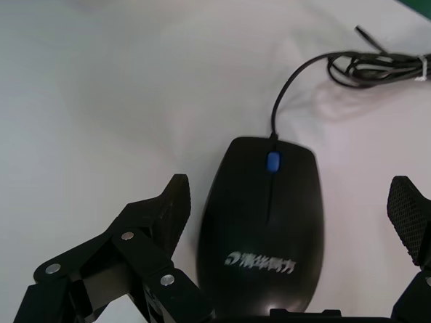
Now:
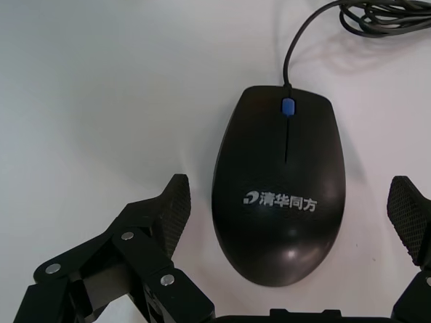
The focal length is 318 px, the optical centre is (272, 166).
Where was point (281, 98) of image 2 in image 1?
[267, 152]
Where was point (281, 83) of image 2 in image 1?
[268, 133]
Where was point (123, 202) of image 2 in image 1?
hidden
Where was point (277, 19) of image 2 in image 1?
[268, 66]
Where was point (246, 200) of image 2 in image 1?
[227, 261]
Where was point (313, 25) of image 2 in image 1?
[301, 76]
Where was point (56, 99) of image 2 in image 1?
[50, 144]
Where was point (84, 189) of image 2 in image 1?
[73, 237]
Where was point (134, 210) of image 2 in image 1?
on the gripper
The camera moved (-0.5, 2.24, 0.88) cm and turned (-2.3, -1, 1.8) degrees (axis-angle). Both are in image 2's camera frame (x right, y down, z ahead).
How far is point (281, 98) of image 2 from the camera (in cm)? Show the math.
In image 1: (267, 152)
Lens distortion: small
With the camera's turn undone = (267, 152) rotated by (2.3, 1, -1.8) degrees = (272, 139)
Disparity in y = 139 − 98 = 41 px
Pixels from centre = 139 − 166 = -27 px
Depth = (focal length × move down − pixels from centre × move ahead) / disparity = (318 × 2.24 − (-27) × 0.88) / 41 = (712.32 − (-23.76)) / 41 = 736.08 / 41 = 18.0 cm
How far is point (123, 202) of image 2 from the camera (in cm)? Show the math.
In image 1: hidden, so can't triangulate
Depth ≈ 15.9 cm
